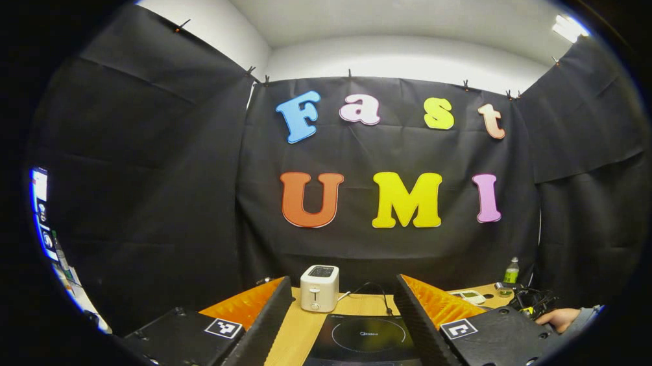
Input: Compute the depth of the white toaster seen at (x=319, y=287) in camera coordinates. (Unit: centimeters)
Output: 59.7 centimeters
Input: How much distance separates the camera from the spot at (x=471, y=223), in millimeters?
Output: 816 millimeters
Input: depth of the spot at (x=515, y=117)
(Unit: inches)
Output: 33.3 inches
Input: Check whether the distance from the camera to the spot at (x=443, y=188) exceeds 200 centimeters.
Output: Nope
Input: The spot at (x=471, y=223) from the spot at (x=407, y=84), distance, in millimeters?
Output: 957 millimeters
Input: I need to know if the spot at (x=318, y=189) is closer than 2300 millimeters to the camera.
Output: Yep
